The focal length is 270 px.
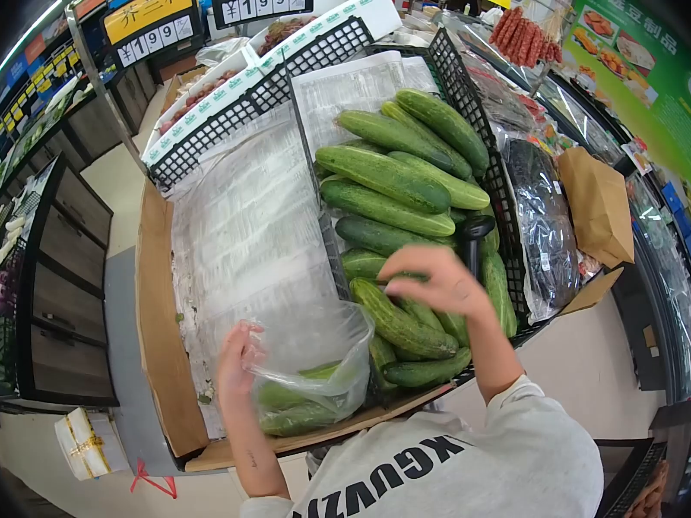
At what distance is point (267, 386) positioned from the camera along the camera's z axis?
41.2cm

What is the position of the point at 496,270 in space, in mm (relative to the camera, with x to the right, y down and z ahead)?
(287, 22, 449)

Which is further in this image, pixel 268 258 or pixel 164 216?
pixel 164 216

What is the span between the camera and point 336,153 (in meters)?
0.397

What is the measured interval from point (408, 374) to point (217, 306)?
425mm

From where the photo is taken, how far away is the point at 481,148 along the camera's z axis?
1.428ft

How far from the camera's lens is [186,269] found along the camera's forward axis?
0.617 metres

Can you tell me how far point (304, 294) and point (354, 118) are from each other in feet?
1.094

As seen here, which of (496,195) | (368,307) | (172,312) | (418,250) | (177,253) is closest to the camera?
(418,250)

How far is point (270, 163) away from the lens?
0.580 m

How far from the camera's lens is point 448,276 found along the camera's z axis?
260 mm

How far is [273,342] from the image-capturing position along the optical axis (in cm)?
44.8

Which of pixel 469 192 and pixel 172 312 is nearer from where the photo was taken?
pixel 469 192

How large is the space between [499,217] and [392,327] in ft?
1.140

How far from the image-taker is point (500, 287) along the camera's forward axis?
0.447 metres

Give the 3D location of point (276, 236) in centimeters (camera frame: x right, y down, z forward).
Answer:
(-13.9, -4.5, 51.9)

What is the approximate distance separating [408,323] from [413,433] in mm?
184

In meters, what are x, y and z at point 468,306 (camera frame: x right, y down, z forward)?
(0.134, 0.052, 0.265)

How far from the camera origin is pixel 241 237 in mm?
563

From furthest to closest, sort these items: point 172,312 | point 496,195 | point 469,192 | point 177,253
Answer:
1. point 177,253
2. point 172,312
3. point 496,195
4. point 469,192

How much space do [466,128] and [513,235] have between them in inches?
9.41

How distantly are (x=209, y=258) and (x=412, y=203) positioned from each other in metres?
0.487
